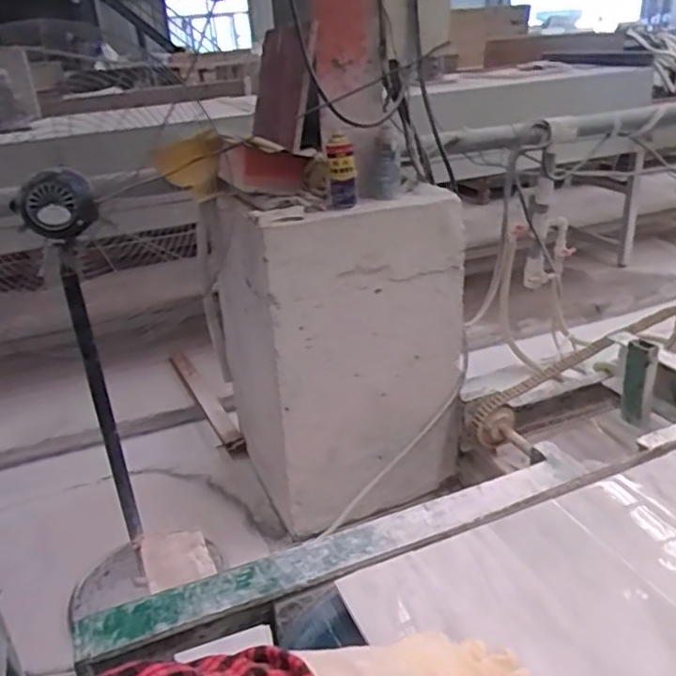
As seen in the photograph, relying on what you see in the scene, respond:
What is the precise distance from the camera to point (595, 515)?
78.3 cm

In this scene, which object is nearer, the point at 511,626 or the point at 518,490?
the point at 511,626

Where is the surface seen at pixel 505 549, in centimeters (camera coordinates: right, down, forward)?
(19.5, 24.6, 74.6)

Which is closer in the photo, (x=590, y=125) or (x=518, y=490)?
(x=518, y=490)

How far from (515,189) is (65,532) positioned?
186.0 cm

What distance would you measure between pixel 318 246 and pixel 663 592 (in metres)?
1.015

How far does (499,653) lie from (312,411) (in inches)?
42.03

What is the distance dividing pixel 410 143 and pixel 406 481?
36.74 inches

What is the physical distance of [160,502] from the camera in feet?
6.762

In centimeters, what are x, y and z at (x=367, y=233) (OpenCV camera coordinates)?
(7.0, -24.9, 152.9)

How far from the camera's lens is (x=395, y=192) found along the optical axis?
1.643 m

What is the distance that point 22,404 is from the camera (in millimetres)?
2578

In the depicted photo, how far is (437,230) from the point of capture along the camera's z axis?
1621 millimetres

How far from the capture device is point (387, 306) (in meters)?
1.633

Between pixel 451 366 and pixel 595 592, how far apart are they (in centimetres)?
109.3

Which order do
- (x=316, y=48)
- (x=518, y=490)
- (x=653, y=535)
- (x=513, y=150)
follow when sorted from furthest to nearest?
1. (x=513, y=150)
2. (x=316, y=48)
3. (x=518, y=490)
4. (x=653, y=535)

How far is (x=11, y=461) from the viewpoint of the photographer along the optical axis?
2.286 metres

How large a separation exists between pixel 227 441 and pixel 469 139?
126.9 cm

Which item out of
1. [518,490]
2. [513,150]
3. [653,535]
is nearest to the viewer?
[653,535]

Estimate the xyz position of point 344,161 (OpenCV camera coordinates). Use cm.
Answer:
(1.4, -41.4, 150.4)

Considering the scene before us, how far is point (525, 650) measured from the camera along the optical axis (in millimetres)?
622

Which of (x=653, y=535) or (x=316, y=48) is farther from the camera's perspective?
(x=316, y=48)

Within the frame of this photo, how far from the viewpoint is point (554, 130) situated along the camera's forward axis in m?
2.129
